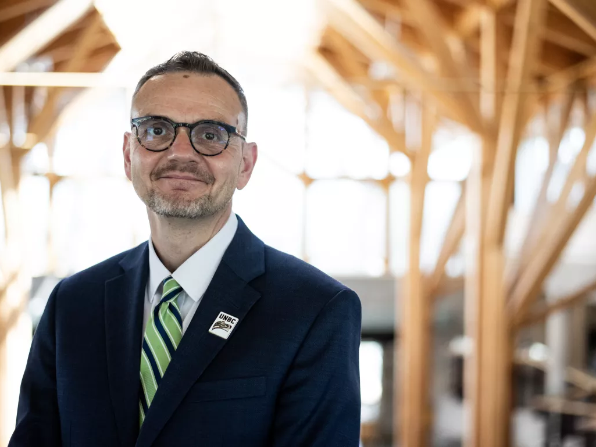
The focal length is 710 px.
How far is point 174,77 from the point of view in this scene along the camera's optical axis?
182 centimetres

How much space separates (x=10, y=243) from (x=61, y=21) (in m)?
3.44

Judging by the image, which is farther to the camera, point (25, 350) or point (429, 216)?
point (429, 216)

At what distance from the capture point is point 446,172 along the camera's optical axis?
14111 millimetres

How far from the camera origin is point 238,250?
191cm

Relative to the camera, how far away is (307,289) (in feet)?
5.86

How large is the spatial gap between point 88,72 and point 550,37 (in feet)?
24.4

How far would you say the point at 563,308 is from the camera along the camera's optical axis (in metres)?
10.6

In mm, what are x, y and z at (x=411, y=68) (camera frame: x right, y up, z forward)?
(1016, 1392, 6382)

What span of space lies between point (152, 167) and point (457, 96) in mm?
5022

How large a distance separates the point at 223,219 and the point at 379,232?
12786 millimetres

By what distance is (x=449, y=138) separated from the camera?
44.8 feet

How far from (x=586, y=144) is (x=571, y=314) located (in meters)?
5.44

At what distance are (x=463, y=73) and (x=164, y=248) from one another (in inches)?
216

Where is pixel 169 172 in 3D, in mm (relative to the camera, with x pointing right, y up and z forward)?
(-325, 129, 1786)

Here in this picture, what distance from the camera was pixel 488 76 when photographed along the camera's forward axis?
6.88 m

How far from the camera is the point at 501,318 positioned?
724 centimetres

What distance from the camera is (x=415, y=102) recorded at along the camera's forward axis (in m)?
13.0

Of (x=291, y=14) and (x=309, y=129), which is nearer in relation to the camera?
(x=291, y=14)

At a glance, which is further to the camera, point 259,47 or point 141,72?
point 259,47

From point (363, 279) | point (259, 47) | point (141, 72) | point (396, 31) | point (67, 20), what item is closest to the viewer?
point (67, 20)

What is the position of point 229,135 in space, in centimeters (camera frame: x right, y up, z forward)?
(-18, 23, 183)

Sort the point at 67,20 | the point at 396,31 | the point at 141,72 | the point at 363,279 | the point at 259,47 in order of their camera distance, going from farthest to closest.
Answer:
the point at 363,279
the point at 259,47
the point at 396,31
the point at 141,72
the point at 67,20
